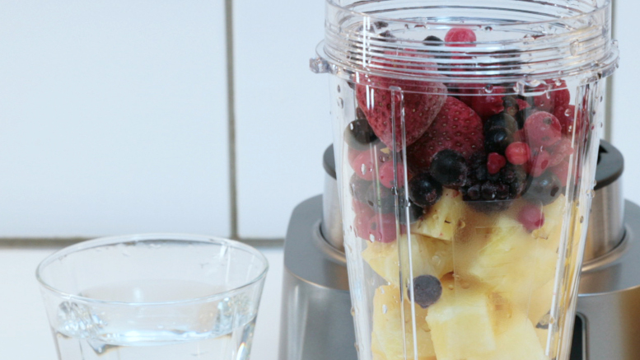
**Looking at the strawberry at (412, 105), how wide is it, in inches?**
From the image, the width of the strawberry at (412, 105) is estimated at 1.1 inches.

